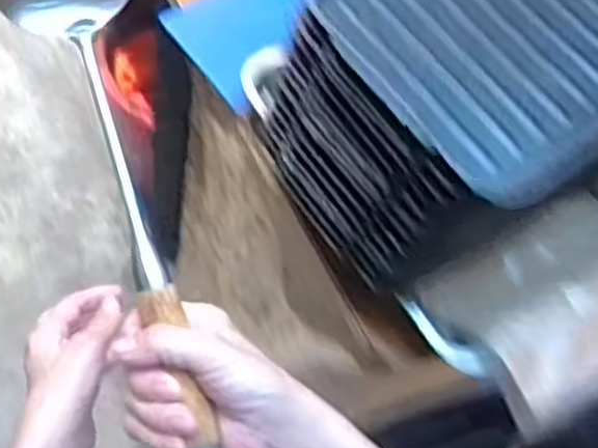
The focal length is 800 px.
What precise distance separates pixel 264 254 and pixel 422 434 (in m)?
0.41

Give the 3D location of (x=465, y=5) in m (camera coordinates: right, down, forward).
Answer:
(0.113, -0.156, 0.597)

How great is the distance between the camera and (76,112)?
1506 millimetres

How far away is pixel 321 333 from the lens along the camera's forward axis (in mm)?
827

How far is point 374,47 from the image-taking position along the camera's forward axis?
56.5 centimetres

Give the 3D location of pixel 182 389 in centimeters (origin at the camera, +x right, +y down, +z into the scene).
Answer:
(-6.5, 8.9, 43.0)

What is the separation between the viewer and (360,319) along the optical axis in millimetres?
716

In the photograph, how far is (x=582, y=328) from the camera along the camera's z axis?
0.69 meters

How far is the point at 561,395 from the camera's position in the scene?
67.5 centimetres

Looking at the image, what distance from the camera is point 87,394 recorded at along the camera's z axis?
0.47 metres

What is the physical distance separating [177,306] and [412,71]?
239 mm

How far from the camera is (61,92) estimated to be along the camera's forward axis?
4.994 feet

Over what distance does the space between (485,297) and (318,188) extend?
163 millimetres

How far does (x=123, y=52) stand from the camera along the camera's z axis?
132.4 cm

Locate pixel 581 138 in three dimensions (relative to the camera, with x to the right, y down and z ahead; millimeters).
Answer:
(174, -56, 558)

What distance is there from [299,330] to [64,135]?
816 mm

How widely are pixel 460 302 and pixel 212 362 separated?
12.05 inches
